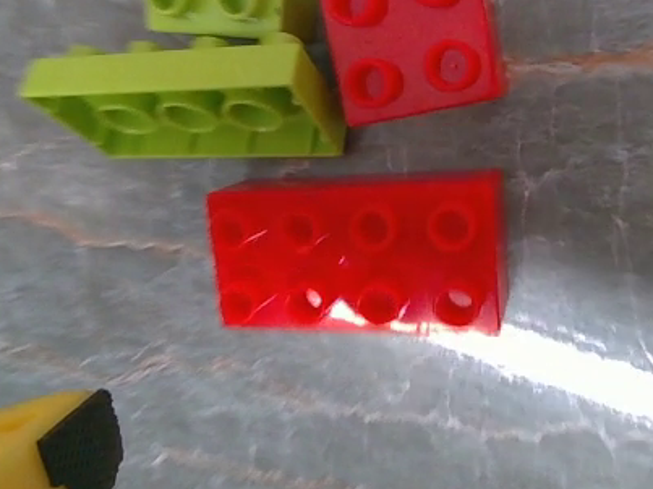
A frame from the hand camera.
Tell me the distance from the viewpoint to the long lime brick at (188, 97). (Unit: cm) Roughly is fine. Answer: 13
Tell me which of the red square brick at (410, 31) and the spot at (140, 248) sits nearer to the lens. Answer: red square brick at (410, 31)
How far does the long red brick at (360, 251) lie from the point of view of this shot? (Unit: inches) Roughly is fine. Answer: 5
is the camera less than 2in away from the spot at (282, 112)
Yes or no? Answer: No
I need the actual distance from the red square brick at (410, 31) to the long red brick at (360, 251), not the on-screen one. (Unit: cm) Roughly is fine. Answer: 5
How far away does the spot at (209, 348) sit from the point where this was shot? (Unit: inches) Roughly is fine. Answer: 7
